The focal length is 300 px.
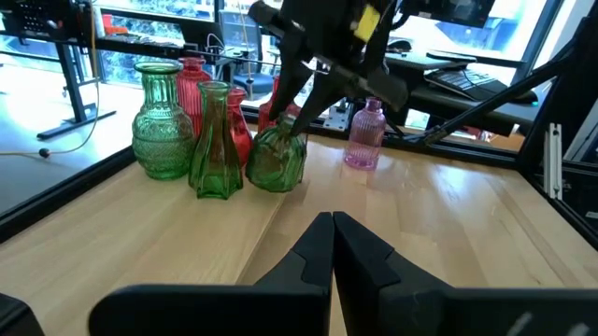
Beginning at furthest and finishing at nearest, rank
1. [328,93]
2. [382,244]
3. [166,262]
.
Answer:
[328,93], [166,262], [382,244]

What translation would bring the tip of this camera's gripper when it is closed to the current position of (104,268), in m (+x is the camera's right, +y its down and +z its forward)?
(-0.173, 0.061, 0.138)

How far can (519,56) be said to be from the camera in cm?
303.4

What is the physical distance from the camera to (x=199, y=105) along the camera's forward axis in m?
0.415

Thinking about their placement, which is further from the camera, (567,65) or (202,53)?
(202,53)

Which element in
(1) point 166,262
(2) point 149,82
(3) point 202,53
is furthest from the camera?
(3) point 202,53

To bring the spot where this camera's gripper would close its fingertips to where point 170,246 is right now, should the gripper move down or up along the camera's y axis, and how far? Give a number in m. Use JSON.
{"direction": "down", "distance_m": 0.051}

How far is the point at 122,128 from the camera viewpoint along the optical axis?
2.543 m

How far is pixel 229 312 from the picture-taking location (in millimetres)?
35

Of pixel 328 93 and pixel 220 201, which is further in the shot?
pixel 220 201

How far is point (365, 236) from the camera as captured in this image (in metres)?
0.083

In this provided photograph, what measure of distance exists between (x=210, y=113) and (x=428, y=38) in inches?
126.60

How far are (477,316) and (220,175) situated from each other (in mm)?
339

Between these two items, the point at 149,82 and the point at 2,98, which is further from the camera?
the point at 2,98

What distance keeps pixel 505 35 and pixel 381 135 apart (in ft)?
11.069

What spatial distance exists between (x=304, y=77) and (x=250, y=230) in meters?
0.170

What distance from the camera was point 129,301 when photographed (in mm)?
35

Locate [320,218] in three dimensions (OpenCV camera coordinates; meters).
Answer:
(0.006, 0.015, 0.098)

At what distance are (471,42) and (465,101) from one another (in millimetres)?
2833

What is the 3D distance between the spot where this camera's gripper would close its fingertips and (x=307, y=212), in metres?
0.319

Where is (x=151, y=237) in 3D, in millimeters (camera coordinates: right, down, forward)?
(-142, 63, 285)

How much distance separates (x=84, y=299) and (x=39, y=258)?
0.226ft

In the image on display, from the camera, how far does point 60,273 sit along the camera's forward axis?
0.239m

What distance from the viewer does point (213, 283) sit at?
0.812ft

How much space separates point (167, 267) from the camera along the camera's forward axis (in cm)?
25.5

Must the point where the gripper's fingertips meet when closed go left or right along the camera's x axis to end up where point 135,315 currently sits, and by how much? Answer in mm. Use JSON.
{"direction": "left", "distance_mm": 30}

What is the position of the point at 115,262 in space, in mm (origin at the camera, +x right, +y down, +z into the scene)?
(-158, 78, 254)
